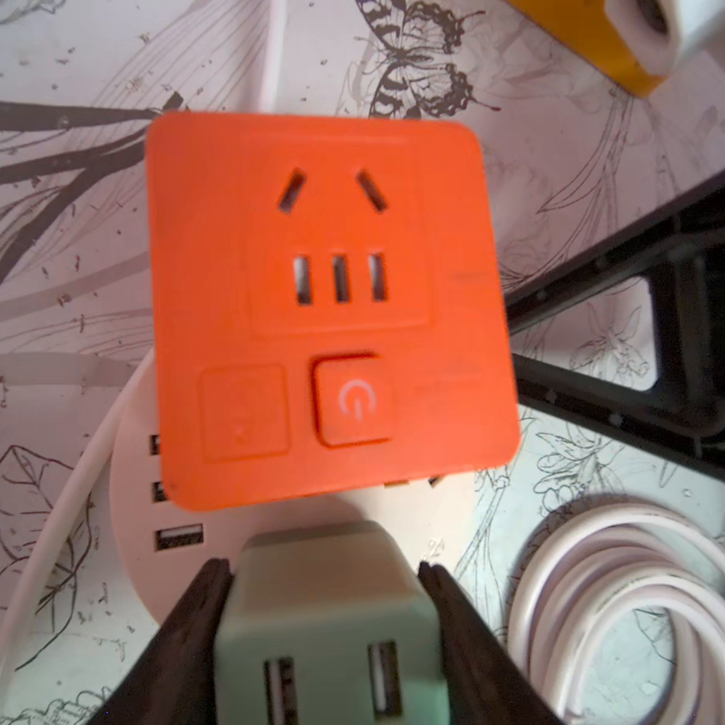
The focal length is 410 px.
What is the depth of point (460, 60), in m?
0.181
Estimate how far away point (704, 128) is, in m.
0.209
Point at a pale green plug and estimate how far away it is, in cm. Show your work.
Location: (319, 614)
Edges: (219, 622), (438, 622)
Span in the image = 438 - 219 = 219 px
Actual span ≈ 3.7 cm
Depth = focal length × actual span / span in the image = 410 × 3.7 / 219 = 6.9 cm
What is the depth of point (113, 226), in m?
0.142
